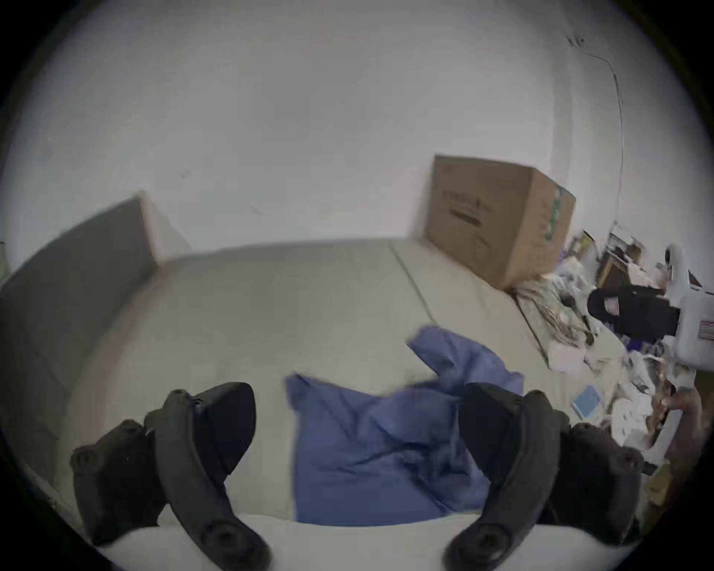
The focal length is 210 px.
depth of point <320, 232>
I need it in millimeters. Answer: approx. 1013 mm
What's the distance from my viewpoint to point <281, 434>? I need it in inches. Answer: approx. 10.6 in
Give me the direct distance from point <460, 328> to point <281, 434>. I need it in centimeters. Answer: approx. 48.9 cm
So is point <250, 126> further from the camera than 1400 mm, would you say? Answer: no
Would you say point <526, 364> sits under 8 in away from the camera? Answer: no
